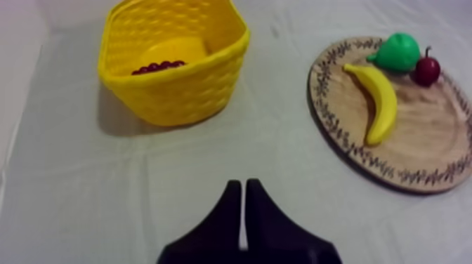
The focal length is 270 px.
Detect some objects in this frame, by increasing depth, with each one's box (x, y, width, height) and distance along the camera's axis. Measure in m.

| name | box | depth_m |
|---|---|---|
| round wooden plate | [309, 37, 163, 156] | 0.329 |
| yellow toy banana | [343, 64, 54, 81] | 0.360 |
| red toy cherry | [414, 46, 26, 40] | 0.378 |
| green toy pear | [367, 33, 54, 39] | 0.382 |
| yellow basket | [98, 0, 151, 126] | 0.462 |

